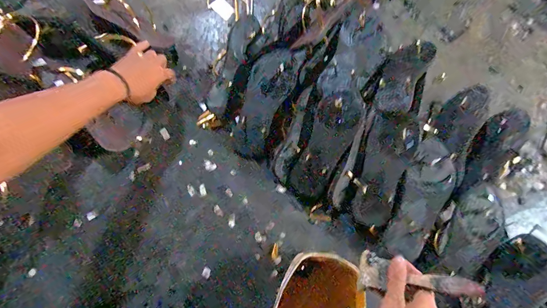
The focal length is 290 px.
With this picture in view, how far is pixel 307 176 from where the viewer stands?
1.878 ft

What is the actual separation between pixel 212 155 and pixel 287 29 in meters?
0.317

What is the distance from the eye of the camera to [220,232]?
1.784ft

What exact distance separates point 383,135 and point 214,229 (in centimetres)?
37.5

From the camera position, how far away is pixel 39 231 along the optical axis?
1.474 feet

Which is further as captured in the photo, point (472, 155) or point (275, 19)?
point (275, 19)

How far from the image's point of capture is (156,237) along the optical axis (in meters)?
0.518

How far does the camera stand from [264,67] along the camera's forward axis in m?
0.613

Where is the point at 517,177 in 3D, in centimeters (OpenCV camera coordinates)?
(52.8, 5.1, 61.9)

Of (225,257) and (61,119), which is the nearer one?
(61,119)

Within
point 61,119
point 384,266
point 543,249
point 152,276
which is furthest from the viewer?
point 543,249

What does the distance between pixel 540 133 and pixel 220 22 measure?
80.3 cm

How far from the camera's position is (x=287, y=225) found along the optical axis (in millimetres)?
552

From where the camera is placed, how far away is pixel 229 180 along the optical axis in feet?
1.892

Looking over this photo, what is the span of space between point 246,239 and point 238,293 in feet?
0.306

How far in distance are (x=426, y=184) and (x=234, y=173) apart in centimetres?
37.1

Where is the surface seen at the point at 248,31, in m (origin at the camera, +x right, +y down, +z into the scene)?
(-0.054, -0.267, 0.630)

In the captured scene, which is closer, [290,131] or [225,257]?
[225,257]

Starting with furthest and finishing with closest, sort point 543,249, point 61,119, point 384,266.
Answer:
1. point 543,249
2. point 384,266
3. point 61,119

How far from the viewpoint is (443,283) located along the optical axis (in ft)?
1.202

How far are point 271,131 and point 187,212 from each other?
23.0cm

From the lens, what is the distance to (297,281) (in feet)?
1.583

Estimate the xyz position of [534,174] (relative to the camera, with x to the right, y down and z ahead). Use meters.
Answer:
(0.576, 0.045, 0.632)
